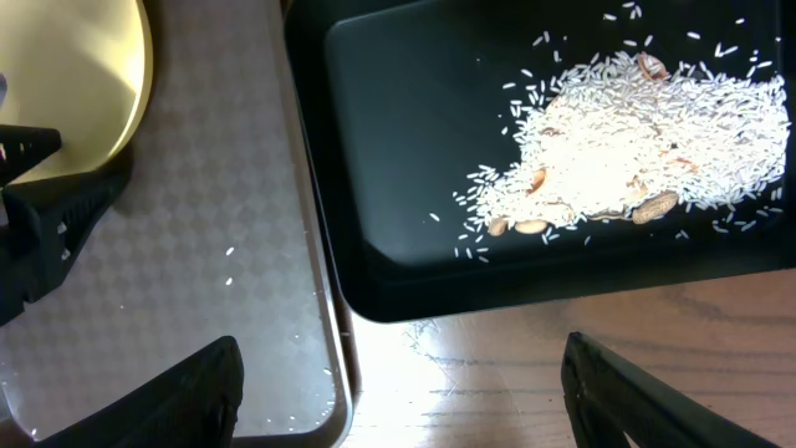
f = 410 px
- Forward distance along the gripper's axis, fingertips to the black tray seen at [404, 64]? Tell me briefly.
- 0.185 m in the pointing direction.
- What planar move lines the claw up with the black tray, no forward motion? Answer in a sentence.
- I'd say 0.005 m right and 0.057 m up.
